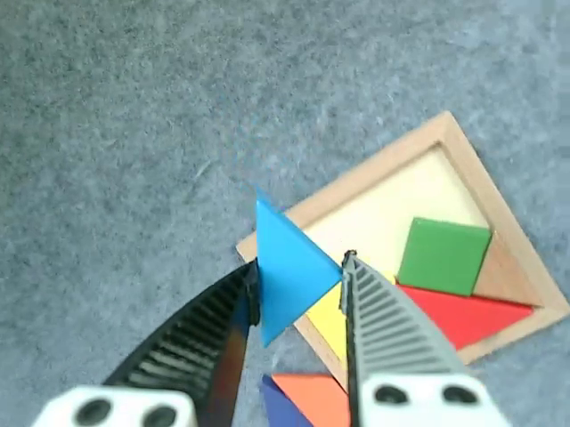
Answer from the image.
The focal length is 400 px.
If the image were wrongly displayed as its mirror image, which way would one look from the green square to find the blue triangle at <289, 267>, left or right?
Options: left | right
right
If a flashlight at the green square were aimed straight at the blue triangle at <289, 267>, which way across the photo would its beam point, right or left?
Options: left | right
left
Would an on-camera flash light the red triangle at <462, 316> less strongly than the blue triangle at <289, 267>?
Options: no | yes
yes
